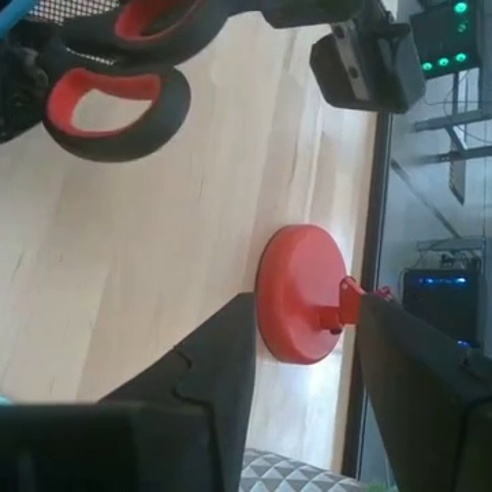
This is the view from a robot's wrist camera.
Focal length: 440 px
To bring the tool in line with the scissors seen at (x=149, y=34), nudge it left.
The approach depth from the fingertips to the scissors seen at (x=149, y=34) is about 3.1 in.
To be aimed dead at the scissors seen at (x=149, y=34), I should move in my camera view up.
